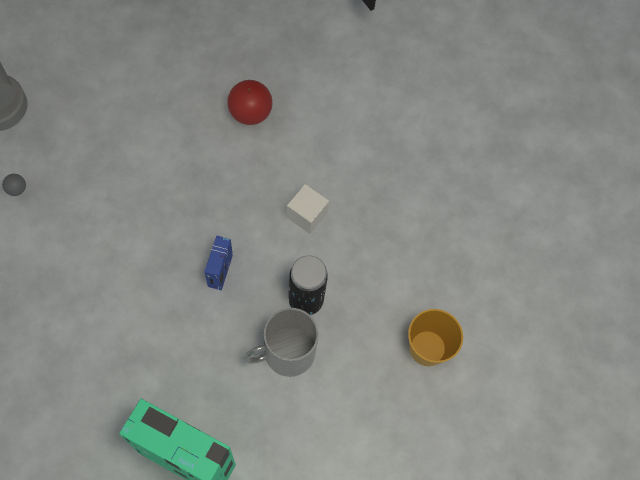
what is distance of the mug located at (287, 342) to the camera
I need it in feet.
4.8 ft

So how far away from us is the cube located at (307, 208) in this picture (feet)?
4.9 ft

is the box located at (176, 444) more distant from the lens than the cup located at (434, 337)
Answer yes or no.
no

